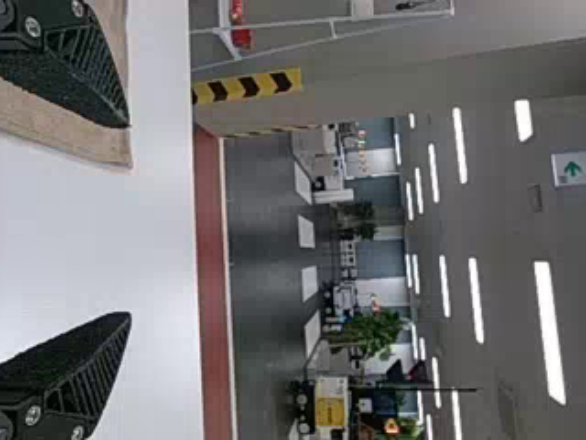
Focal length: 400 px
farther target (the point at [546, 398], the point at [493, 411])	the point at [493, 411]
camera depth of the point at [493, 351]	5.37 m
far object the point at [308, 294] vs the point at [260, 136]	the point at [308, 294]
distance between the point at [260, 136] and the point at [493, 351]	4.17 m
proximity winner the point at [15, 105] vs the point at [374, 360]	the point at [15, 105]
